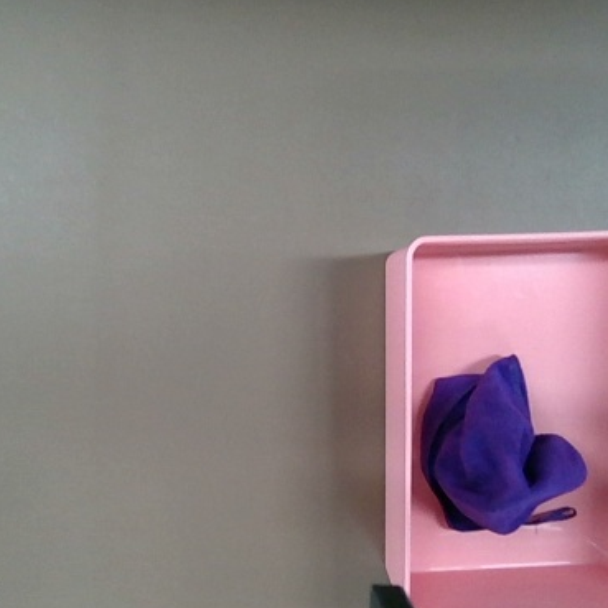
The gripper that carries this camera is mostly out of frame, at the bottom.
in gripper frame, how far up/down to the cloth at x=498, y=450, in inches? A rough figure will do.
2 inches down
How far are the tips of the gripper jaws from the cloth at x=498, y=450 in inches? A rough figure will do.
Approximately 16 inches
